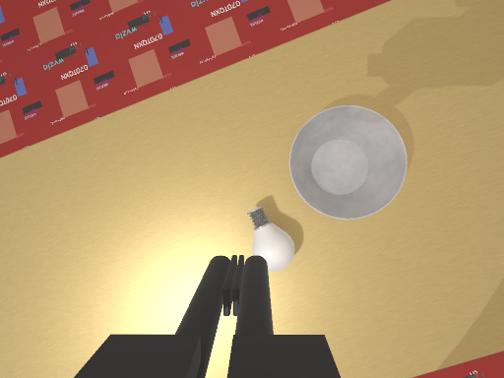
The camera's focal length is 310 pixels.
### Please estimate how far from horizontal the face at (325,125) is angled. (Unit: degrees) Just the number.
60

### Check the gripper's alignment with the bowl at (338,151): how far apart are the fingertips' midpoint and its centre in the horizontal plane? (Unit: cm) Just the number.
12.6

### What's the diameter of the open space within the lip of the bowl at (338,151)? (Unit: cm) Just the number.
13.8

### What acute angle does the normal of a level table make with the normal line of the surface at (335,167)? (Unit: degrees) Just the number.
0

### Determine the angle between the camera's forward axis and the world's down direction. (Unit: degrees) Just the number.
7

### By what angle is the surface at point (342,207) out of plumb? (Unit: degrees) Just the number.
31

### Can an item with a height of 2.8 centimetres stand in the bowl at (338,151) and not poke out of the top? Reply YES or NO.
YES

